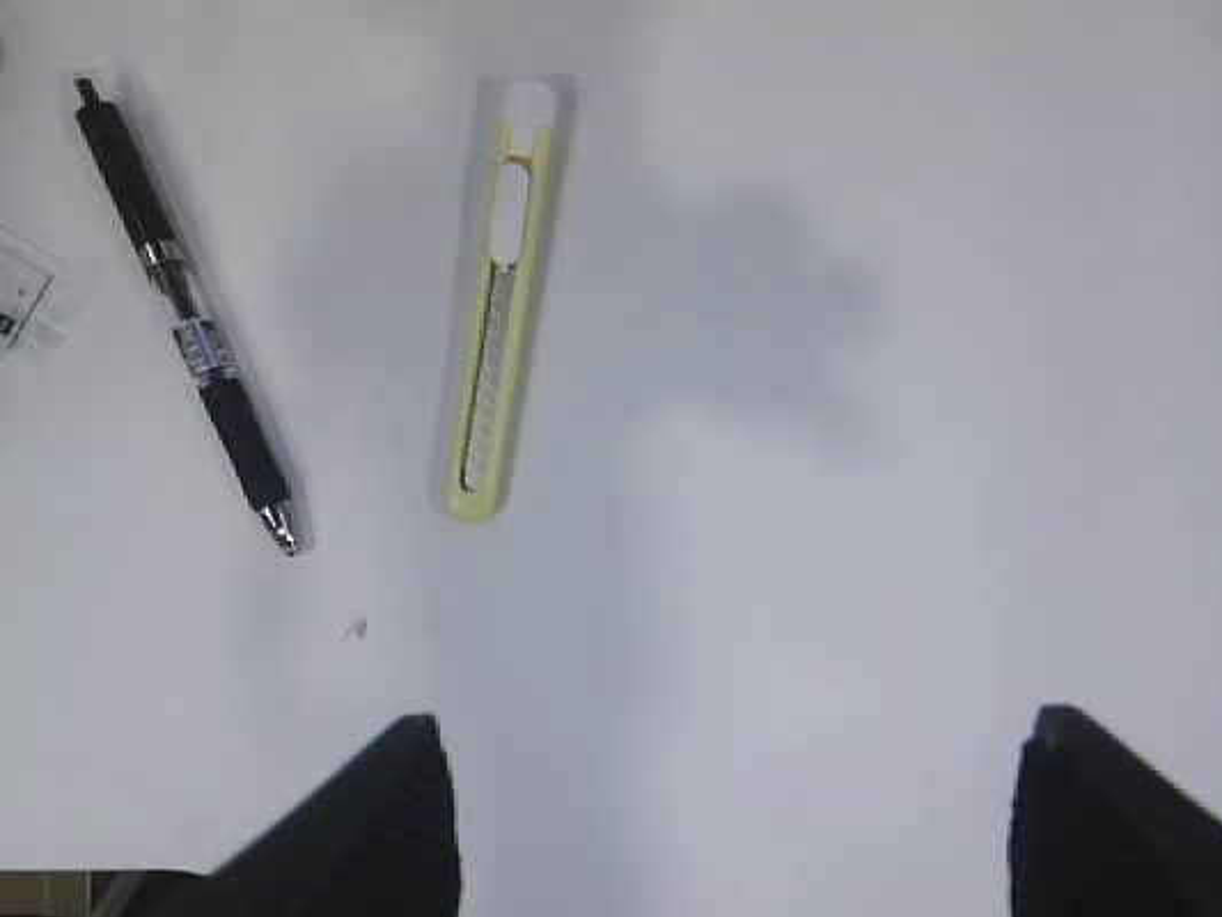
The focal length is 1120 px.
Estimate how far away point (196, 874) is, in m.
0.34
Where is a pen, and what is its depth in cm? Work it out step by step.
Location: (115, 150)
Endpoints: (83, 79), (295, 552)
Span in pixels = sqrt((295 - 83)**2 + (552 - 79)**2) = 518 px
Real span ~ 14.4 cm
Depth = focal length * real span / span in pixels = 1120 * 14.4 / 518 = 31.1 cm
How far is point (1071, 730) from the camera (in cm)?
11.0
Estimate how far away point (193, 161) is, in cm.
33.0
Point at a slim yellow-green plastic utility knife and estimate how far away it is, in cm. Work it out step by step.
Location: (512, 251)
Endpoints: (473, 522), (536, 82)
Span in pixels = sqrt((536 - 473)**2 + (522 - 82)**2) = 444 px
Real span ~ 12.7 cm
Depth = focal length * real span / span in pixels = 1120 * 12.7 / 444 = 32.0 cm
